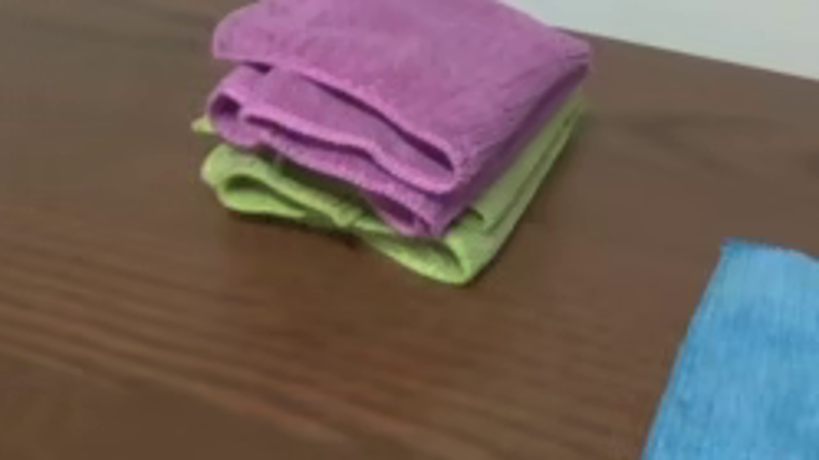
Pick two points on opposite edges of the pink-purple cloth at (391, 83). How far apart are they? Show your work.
True size ≈ 11.7 cm
Edge pixels: (247, 7), (518, 150)
Size in pixels = √((518 - 247)² + (150 - 7)²) = 306 px
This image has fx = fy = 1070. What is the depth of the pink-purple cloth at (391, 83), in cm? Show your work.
Distance from the camera = focal length · true size / size in pixels = 1070 · 11.7 / 306 = 40.9 cm
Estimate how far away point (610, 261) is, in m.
0.430
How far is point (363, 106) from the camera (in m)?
0.379
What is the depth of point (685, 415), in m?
0.358
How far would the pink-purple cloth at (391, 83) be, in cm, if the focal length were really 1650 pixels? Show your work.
Distance from the camera = focal length · true size / size in pixels = 1650 · 11.7 / 306 = 63.1 cm
